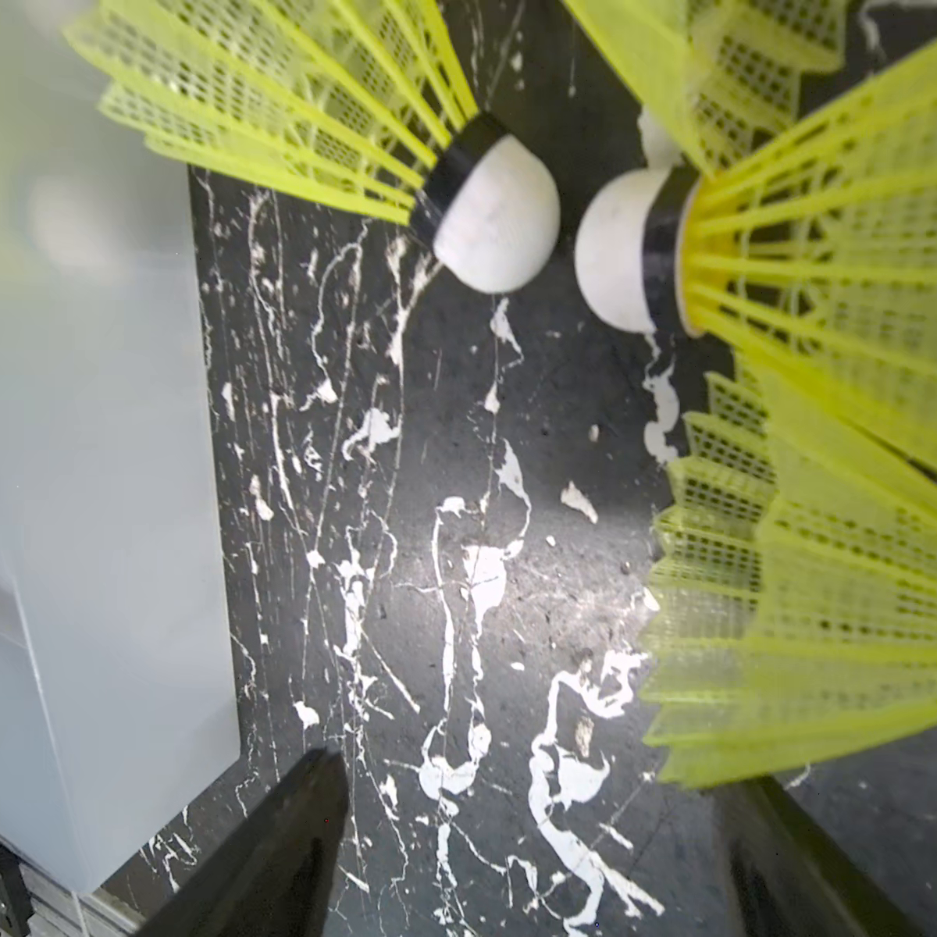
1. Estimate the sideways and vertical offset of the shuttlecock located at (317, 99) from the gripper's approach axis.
The alignment correction needed for the shuttlecock located at (317, 99) in the gripper's frame is 1.4 inches left and 4.0 inches up.
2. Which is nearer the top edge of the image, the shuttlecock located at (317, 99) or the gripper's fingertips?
The shuttlecock located at (317, 99) is closer to the top edge than the gripper's fingertips.
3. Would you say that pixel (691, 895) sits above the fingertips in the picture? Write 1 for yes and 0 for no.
0.
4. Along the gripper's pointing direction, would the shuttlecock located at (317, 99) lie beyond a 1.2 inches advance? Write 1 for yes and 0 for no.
1
